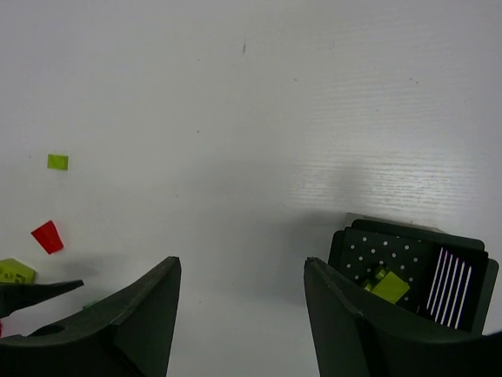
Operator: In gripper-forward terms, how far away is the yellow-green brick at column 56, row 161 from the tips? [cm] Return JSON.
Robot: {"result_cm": 20.6}
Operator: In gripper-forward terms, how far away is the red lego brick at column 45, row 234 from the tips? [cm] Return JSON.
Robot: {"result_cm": 14.9}
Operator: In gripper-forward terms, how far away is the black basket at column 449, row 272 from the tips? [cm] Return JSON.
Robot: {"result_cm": 4.0}
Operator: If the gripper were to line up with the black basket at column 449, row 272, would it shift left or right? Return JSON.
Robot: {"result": "right"}
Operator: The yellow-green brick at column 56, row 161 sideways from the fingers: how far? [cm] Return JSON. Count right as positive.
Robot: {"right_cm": -20.4}
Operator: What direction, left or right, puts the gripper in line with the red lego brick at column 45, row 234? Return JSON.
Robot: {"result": "left"}
